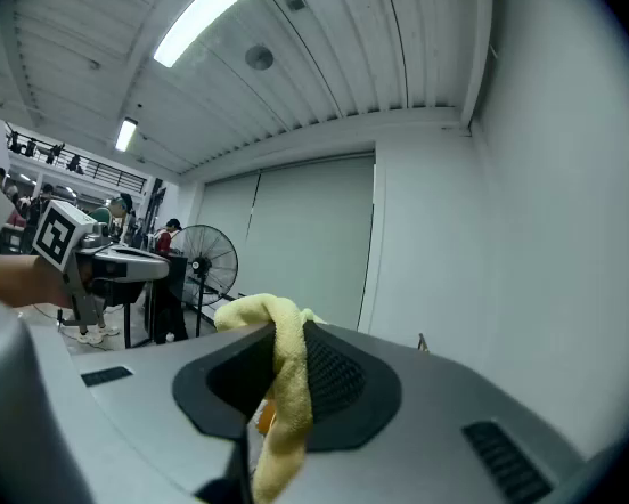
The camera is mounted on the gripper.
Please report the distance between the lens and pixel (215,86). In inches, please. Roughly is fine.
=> about 48 in
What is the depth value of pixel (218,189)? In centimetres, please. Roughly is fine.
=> about 314 cm
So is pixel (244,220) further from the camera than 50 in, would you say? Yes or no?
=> yes
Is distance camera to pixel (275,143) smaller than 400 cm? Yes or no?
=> yes
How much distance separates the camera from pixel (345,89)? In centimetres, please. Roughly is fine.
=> about 132 cm
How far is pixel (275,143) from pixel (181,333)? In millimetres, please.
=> about 2823 mm
